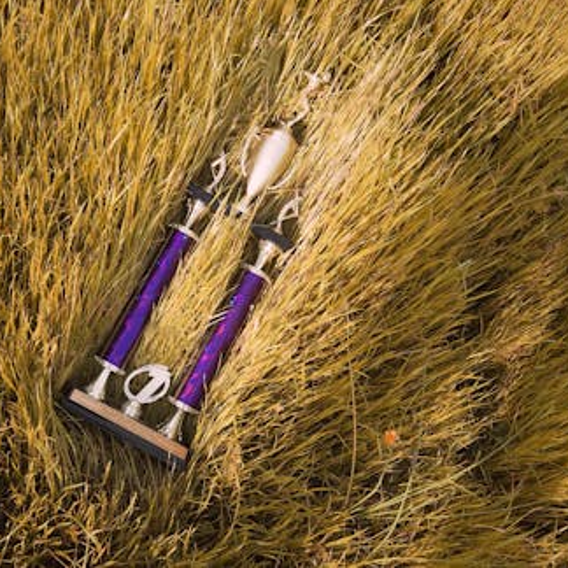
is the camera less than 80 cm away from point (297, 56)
No
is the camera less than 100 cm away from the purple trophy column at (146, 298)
No
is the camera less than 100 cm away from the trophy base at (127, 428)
No
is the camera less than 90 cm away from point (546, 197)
No
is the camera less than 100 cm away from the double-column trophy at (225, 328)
No
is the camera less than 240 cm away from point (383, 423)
Yes
